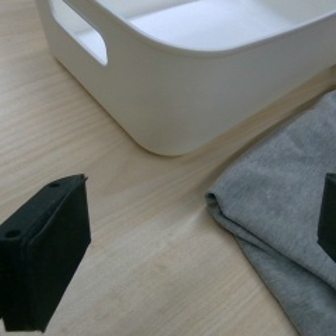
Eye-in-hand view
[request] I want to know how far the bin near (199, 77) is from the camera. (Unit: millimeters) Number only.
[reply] 153
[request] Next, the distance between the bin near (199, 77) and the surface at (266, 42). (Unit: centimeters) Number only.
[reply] 4.0
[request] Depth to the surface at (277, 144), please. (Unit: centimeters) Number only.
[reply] 21.0
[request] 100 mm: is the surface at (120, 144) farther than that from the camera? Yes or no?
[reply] Yes
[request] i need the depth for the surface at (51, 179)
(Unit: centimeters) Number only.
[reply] 20.1
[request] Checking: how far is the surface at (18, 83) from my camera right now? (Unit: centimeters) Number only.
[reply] 25.3
